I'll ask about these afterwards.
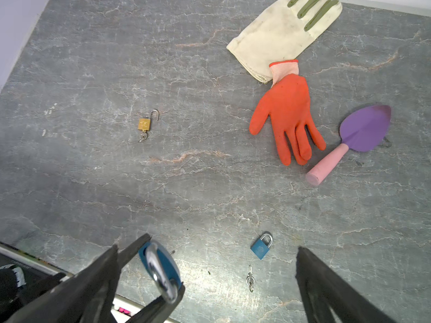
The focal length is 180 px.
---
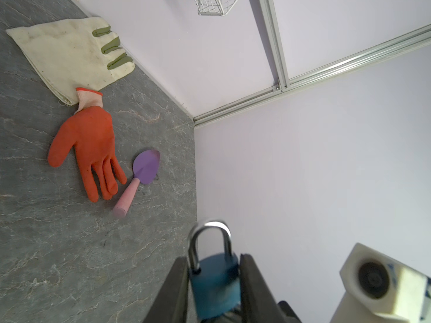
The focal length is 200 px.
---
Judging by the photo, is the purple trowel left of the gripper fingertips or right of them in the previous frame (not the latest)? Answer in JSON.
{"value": "right"}

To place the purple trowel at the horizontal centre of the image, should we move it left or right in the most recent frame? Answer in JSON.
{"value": "right"}

